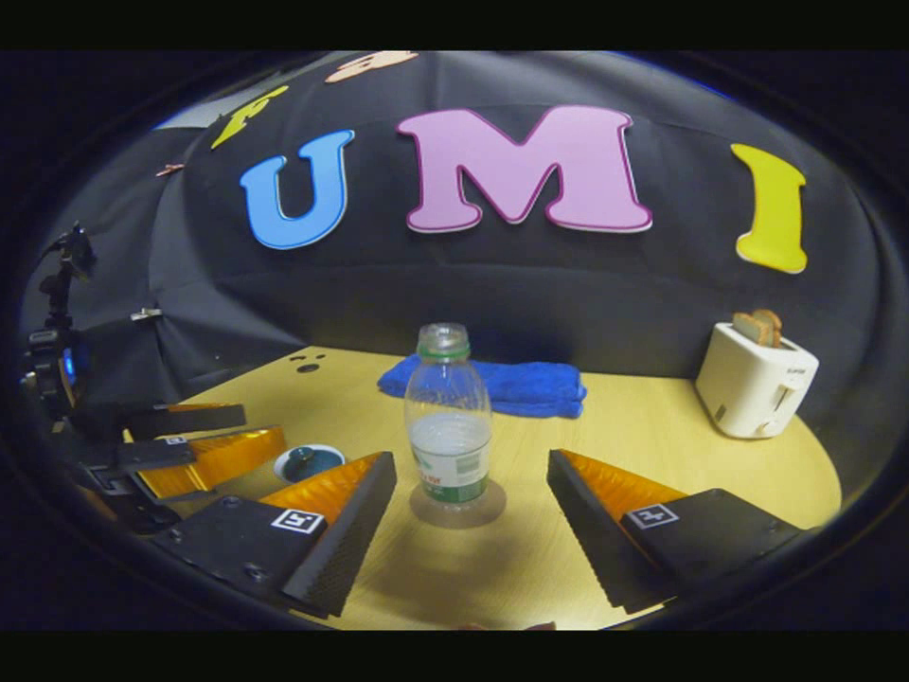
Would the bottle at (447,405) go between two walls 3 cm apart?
No
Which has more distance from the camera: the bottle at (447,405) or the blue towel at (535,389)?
blue towel
